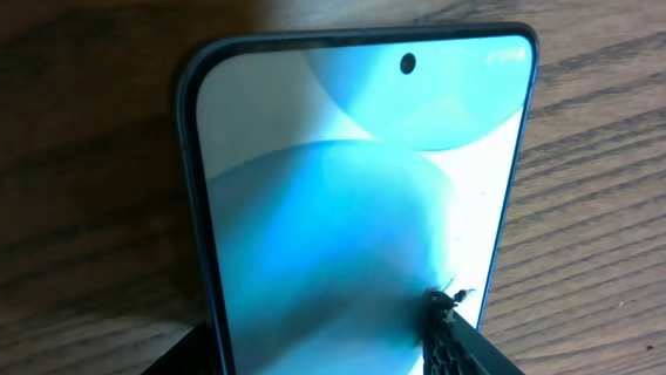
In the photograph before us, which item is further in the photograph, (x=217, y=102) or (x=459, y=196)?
(x=459, y=196)

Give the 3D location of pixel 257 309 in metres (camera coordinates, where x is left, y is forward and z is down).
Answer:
(0.017, 0.084, 0.027)

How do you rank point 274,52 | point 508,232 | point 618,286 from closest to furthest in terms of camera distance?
point 274,52 → point 508,232 → point 618,286

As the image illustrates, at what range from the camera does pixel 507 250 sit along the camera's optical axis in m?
0.114

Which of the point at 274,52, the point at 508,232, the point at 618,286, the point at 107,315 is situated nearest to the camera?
the point at 274,52

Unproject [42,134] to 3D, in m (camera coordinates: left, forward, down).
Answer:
(0.054, 0.068, -0.010)

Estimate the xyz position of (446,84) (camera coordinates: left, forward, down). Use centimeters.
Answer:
(-2.2, 7.6, -2.0)

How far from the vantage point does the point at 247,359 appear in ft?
0.293

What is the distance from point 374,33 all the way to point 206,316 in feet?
0.251

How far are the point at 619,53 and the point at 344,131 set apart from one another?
0.077 m

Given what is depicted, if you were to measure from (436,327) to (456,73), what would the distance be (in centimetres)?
5.8

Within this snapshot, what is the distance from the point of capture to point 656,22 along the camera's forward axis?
0.096 metres

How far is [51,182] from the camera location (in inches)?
2.83

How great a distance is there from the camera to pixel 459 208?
0.090 m

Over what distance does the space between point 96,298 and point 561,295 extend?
0.459 feet

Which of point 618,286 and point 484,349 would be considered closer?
point 484,349

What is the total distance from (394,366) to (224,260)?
5.8 centimetres

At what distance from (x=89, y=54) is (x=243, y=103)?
0.029 metres

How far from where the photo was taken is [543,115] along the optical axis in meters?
0.098

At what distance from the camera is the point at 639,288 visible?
0.142 metres

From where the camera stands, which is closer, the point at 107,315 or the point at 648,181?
the point at 107,315

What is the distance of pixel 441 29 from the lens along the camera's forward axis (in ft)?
0.250

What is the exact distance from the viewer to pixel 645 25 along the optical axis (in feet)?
0.314
